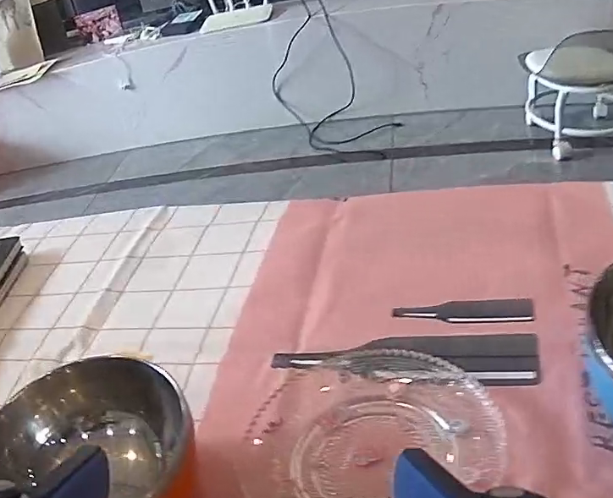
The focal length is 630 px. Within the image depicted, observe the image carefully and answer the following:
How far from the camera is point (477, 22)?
58.35 inches

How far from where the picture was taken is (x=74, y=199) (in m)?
1.64

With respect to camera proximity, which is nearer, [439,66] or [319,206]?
[319,206]

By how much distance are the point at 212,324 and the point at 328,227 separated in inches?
5.45

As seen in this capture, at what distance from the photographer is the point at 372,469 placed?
331 mm

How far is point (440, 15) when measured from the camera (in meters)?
1.49

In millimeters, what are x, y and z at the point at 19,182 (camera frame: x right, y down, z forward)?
(-890, -223, 1836)

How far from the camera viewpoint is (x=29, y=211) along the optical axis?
1652 mm

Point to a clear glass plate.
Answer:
[383,458]

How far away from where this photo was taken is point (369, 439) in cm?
34.8

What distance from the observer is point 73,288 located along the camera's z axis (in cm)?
53.9

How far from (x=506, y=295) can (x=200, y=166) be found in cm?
129.6

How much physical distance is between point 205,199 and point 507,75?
2.721 ft

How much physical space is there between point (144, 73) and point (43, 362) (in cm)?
136.9

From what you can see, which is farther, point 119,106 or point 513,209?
point 119,106

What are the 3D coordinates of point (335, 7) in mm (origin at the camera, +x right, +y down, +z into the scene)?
(83, -629, 1567)

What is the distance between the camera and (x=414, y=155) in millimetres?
1473

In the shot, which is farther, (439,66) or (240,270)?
(439,66)
